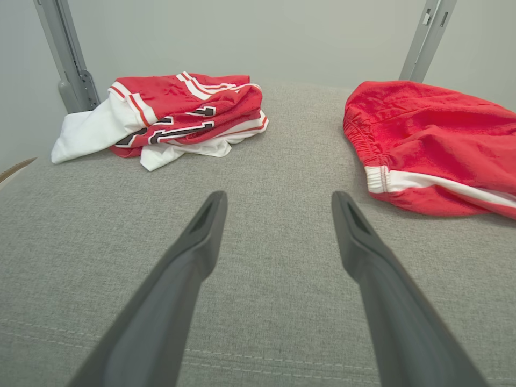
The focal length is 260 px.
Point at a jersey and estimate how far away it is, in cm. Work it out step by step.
Position in the image: (179, 109)
Edge pixels: (61, 131), (264, 113)
Size in the image = sqrt((264 - 61)^2 + (131 - 113)^2) = 204 px
Real size ≈ 22.3 cm
Depth = focal length * real size / size in the image = 260 * 22.3 / 204 = 28.4 cm
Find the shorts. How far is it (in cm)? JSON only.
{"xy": [464, 145], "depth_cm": 24.3}
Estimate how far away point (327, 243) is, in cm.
21.6
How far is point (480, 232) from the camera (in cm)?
23.5
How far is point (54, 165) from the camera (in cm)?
26.7
